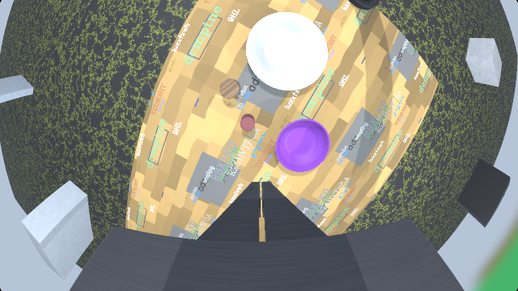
From the wrist camera view, is the cylinder seen at column 230, row 88 on the gripper's left side?
A) Yes
B) No
A) Yes
Is the bowl seen at column 302, row 145 on the left or right of the gripper as seen in the photo?
A) right
B) left
A) right
How far is the cylinder seen at column 248, row 122 from where the fingertips are?
A) 2.2 in
B) 9.1 in
C) 5.6 in
D) 3.5 in
B) 9.1 in
What planar move lines the claw up with the plate seen at column 286, row 51, no forward motion?
A) 2.1 in to the left; 4.7 in down
B) 2.1 in to the right; 4.7 in up
C) 2.1 in to the left; 4.7 in up
D) 2.1 in to the right; 4.7 in down
B) 2.1 in to the right; 4.7 in up
how far to the surface at column 222, row 47 from the fingertips
A) 23.7 in
B) 11.9 in
B) 11.9 in
